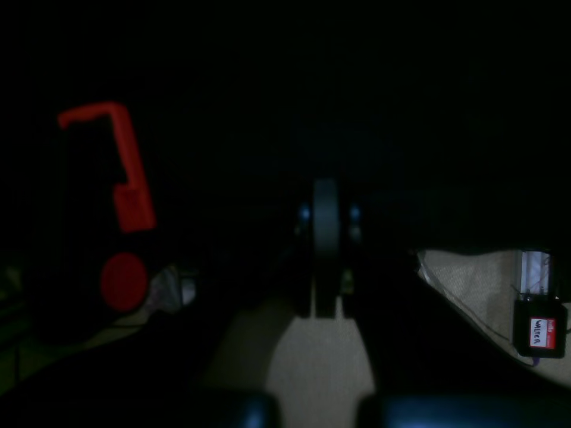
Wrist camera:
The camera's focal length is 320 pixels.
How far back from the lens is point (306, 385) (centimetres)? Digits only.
98.6

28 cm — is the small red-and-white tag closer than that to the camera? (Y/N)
N

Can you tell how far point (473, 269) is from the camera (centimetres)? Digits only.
77.9

